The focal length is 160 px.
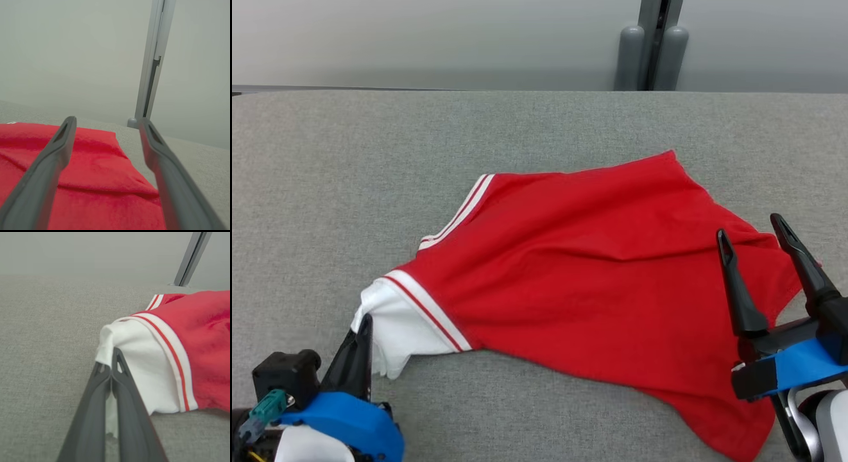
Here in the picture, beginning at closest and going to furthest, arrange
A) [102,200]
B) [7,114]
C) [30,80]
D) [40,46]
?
[102,200], [7,114], [40,46], [30,80]

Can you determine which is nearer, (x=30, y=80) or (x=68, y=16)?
(x=68, y=16)

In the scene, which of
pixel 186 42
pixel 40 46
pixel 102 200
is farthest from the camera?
pixel 40 46

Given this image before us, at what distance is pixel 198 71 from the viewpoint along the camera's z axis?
53.8 centimetres

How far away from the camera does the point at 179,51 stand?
0.530 m

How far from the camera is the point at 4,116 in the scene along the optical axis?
0.379 metres

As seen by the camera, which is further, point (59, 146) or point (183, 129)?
point (183, 129)

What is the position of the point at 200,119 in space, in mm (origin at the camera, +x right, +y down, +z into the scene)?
(318, 18, 603)

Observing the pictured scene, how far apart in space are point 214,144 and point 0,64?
1049 millimetres

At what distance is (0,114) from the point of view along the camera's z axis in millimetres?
384

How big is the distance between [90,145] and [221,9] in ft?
1.736

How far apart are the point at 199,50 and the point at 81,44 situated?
1.378 feet

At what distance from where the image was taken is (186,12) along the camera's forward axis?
479 mm

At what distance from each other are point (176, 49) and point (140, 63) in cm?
12.9

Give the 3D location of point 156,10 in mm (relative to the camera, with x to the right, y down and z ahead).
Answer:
(132, -331, 502)

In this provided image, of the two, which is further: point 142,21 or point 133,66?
point 133,66

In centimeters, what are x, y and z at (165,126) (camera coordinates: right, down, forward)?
(20.5, 4.8, 66.2)

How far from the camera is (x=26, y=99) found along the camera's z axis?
32.69 inches

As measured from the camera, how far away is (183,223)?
5.4 centimetres

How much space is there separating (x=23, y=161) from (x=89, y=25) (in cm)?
53.2

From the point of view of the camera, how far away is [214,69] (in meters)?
0.521

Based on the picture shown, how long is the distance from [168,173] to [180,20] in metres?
0.559

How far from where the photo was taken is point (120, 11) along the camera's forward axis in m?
0.530
